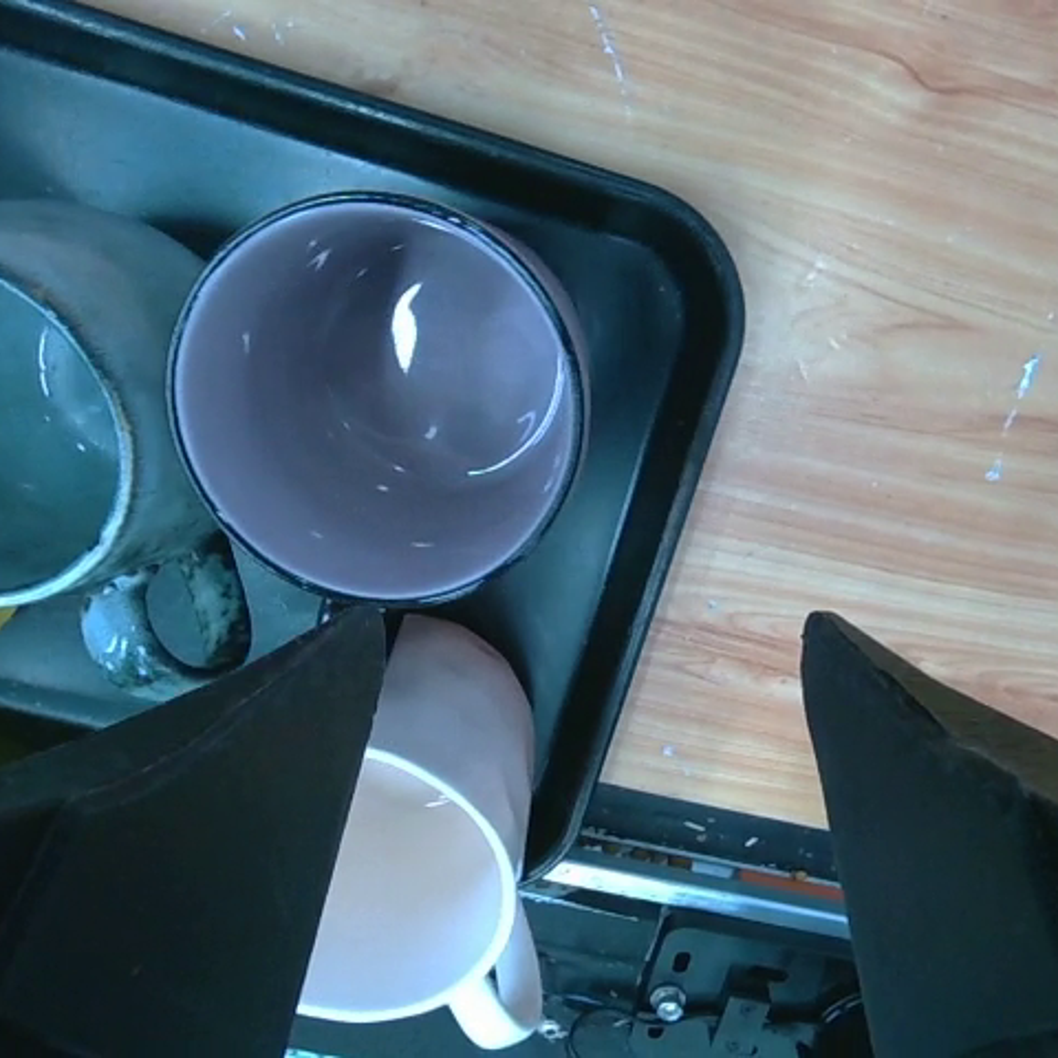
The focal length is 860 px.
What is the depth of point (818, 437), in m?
0.273
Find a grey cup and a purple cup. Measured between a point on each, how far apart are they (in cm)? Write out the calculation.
Grey cup: at (62, 494), depth ≈ 24.5 cm
Purple cup: at (375, 380), depth ≈ 26.1 cm
Difference in the image plane ≈ 9.3 cm
Depth difference = 26.1 - 24.5 = 1.6 cm
Total distance = √(difference in the image plane² + depth difference²) = √(9.3² + 1.6²) = 9.4 cm
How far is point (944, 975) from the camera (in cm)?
8.4
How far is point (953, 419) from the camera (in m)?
0.272
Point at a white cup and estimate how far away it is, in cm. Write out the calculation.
Position in the image: (424, 931)
Opposite edges: (419, 1013), (510, 668)
Size in pixels = √((510 - 419)² + (1013 - 668)²) = 357 px
Real size ≈ 9.9 cm
Depth = focal length · real size / size in pixels = 860 · 9.9 / 357 = 23.8 cm
